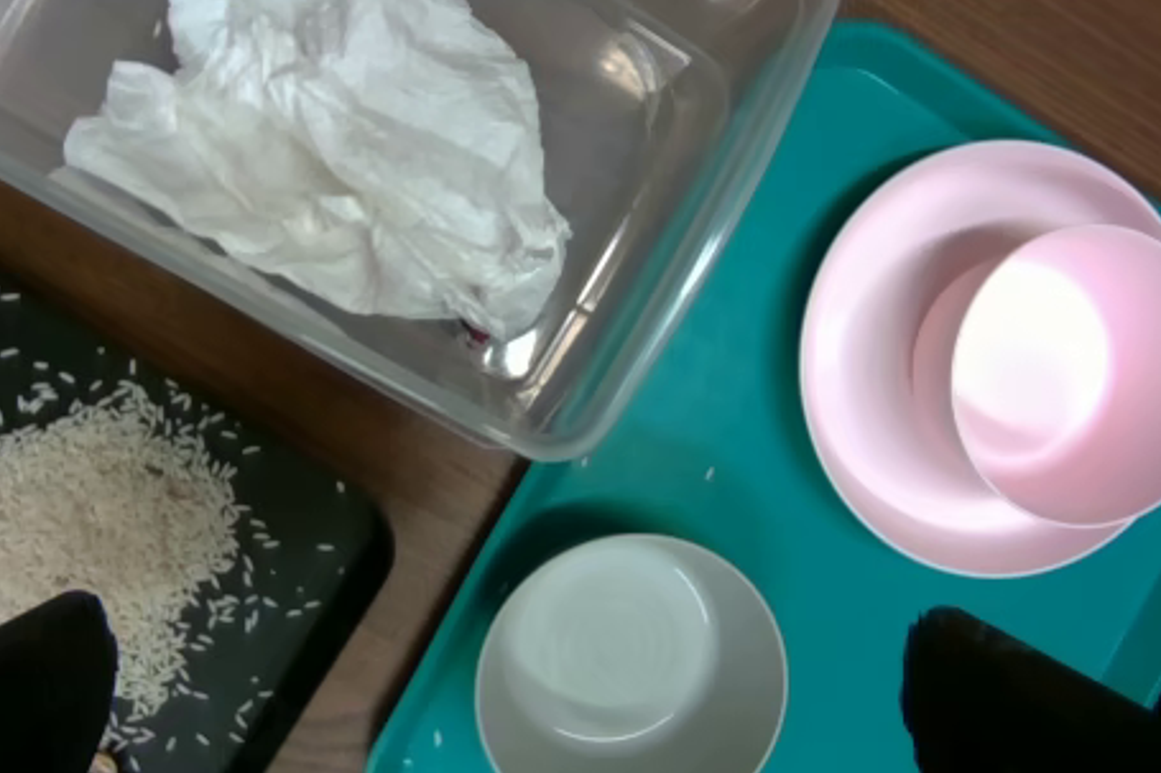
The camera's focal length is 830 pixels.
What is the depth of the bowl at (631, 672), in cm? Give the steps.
Real size ~ 12.2 cm
Edges: (478, 669), (784, 669)
Apparent size = 784 - 478 = 306 px
Depth = focal length * real size / apparent size = 830 * 12.2 / 306 = 33.1 cm
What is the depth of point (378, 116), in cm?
28.8
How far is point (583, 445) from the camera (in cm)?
25.0
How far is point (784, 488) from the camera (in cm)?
36.5
